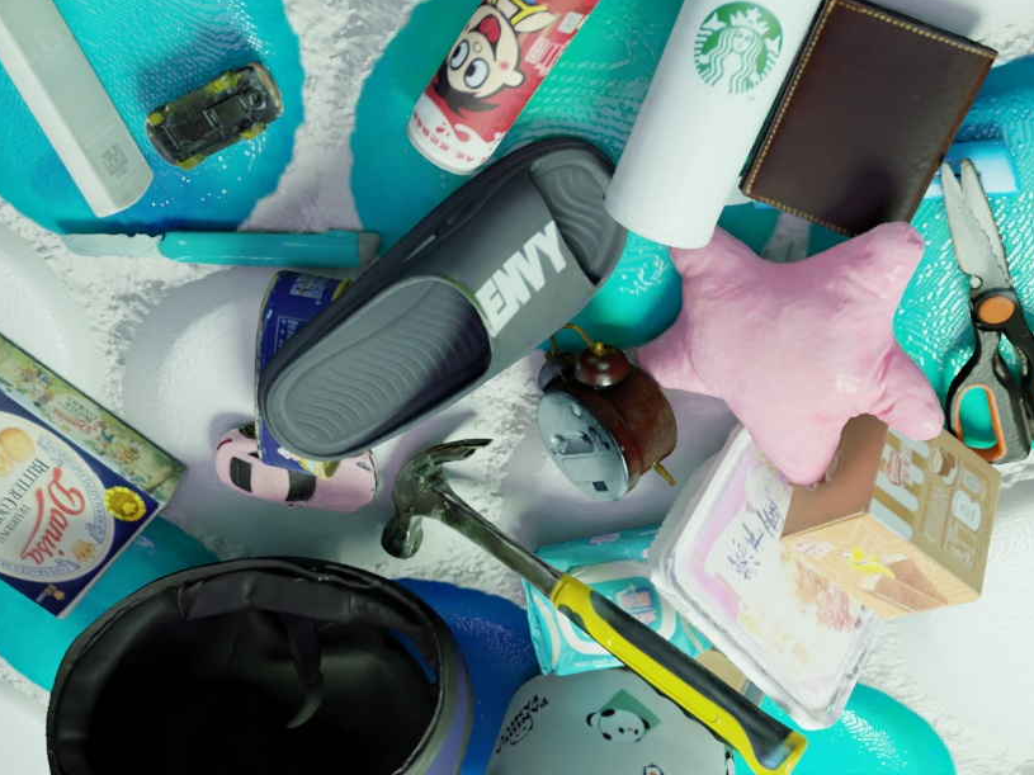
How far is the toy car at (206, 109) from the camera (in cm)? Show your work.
Edge pixels: (154, 149), (276, 85)
Physical span across the view ≈ 8.5 cm
Span in the image = sqrt((276 - 154)^2 + (149 - 85)^2) = 138 px
Focal length ≈ 1160 px
Depth = focal length * physical span / span in the image = 1160 * 8.5 / 138 = 71.4 cm
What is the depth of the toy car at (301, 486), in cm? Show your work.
Edge pixels: (215, 451), (376, 491)
Physical span across the view ≈ 12.2 cm
Span in the image = sqrt((376 - 215)^2 + (491 - 451)^2) = 166 px
Depth = focal length * physical span / span in the image = 1160 * 12.2 / 166 = 85.3 cm
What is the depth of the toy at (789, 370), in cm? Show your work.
Edge pixels: (638, 365), (918, 366)
Physical span across the view ≈ 16.7 cm
Span in the image = sqrt((918 - 638)^2 + (366 - 365)^2) = 280 px
Depth = focal length * physical span / span in the image = 1160 * 16.7 / 280 = 69.2 cm
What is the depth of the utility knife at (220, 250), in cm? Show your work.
Edge pixels: (67, 248), (376, 248)
Physical span across the view ≈ 20.6 cm
Span in the image = 376 - 67 = 309 px
Depth = focal length * physical span / span in the image = 1160 * 20.6 / 309 = 77.3 cm
